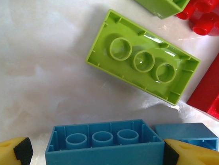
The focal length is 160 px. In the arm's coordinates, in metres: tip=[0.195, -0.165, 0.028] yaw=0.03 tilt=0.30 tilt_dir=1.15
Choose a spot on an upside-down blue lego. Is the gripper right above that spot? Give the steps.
Upside-down blue lego: pixel (104, 153)
Where the gripper would land: (95, 145)
Offset right in the picture: about 0.002 m
Offset up in the picture: about 0.004 m
Picture right, in the arm's axes = (cos(yaw), sin(yaw)) = (cos(0.03), sin(0.03)) = (1.000, 0.030)
Picture up, in the arm's axes = (-sin(yaw), cos(yaw)) = (-0.030, 1.000)
Move = offset right * picture right + offset up * picture up = 0.002 * (1.000, 0.030) + 0.004 * (-0.030, 1.000) = (0.002, 0.004) m
New position = tip + move = (0.195, -0.165) + (0.002, 0.004) = (0.197, -0.161) m
Length of the move = sqrt(0.002^2 + 0.004^2) = 0.004 m
Lined up (within 0.02 m)? 0.004 < 0.02, so yes
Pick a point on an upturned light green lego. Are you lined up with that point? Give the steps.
Upturned light green lego: pixel (142, 66)
Where the gripper would land: (95, 145)
Offset right in the picture: about 0.030 m
Offset up in the picture: about 0.047 m
Picture right, in the arm's axes = (cos(yaw), sin(yaw)) = (cos(0.03), sin(0.03)) = (1.000, 0.030)
Picture up, in the arm's axes = (-sin(yaw), cos(yaw)) = (-0.030, 1.000)
Move = offset right * picture right + offset up * picture up = 0.030 * (1.000, 0.030) + 0.047 * (-0.030, 1.000) = (0.029, 0.048) m
New position = tip + move = (0.195, -0.165) + (0.029, 0.048) = (0.224, -0.117) m
Length of the move = sqrt(0.029^2 + 0.048^2) = 0.056 m
Lined up (within 0.02 m)? 0.056 >= 0.02, so no
